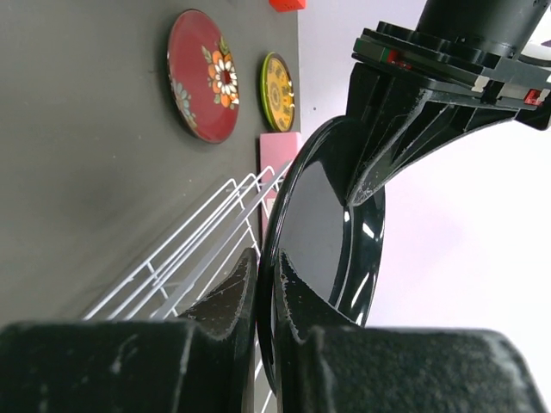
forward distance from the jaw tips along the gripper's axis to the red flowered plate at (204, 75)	33.2 cm
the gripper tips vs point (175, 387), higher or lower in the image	higher
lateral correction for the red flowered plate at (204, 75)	8.7 cm to the left
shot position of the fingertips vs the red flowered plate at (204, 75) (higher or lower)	lower
